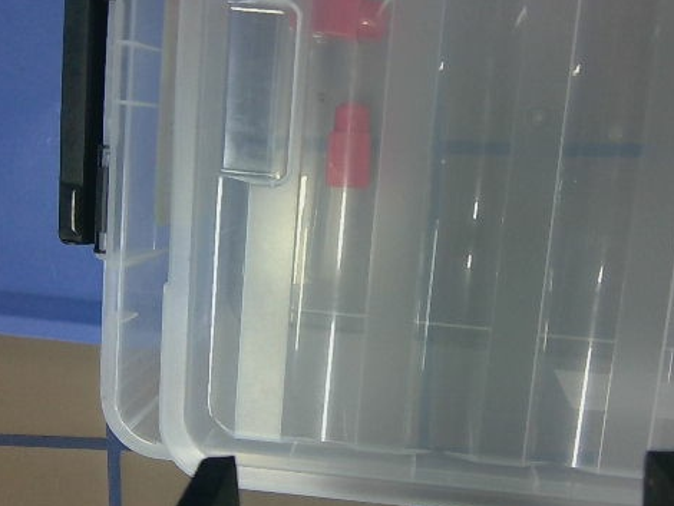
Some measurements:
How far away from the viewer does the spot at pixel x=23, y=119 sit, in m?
0.491 m

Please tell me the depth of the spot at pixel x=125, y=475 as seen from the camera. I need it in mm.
534 mm

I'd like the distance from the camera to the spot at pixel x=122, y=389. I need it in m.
0.339 m

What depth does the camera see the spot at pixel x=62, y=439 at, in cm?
53.3 cm

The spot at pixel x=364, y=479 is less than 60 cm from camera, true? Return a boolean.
true

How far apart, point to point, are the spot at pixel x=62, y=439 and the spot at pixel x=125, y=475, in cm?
5.5 cm

